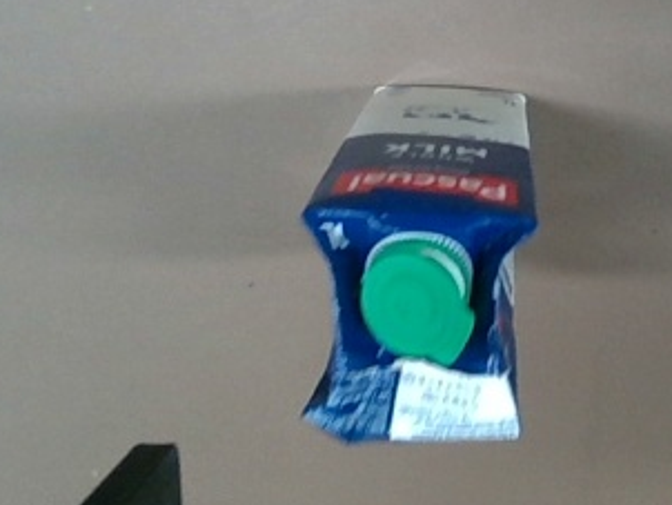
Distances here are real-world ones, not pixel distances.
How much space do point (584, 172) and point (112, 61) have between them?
244mm

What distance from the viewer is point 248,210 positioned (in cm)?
46.6

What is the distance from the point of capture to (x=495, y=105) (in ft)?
1.27

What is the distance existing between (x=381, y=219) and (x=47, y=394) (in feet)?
1.09

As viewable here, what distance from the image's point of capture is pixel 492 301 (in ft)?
0.83

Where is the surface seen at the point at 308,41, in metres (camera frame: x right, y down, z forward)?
(-0.013, -0.104, 0.427)

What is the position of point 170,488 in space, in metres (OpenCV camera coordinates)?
(-0.027, 0.039, 0.156)

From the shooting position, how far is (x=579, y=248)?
44.3 cm

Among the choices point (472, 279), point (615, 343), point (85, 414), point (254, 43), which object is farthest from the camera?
point (85, 414)

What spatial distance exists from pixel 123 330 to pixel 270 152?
13.4 centimetres

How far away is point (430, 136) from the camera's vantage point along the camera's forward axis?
31.7cm

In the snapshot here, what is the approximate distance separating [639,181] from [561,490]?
0.630 feet

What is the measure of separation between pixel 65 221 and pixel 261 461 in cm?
17.4

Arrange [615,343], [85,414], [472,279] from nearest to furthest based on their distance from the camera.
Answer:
[472,279]
[615,343]
[85,414]

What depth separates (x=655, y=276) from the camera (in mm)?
442

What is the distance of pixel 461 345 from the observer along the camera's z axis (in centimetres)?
24.5

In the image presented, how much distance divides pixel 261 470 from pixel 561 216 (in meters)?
0.23

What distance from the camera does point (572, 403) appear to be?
0.48m

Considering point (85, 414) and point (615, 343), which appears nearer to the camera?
point (615, 343)

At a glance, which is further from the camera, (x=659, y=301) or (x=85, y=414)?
(x=85, y=414)

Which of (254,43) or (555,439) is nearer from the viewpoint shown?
(254,43)

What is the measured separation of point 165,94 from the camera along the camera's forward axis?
1.476ft

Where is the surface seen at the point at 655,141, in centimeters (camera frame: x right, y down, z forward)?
(16.1, -5.6, 41.5)
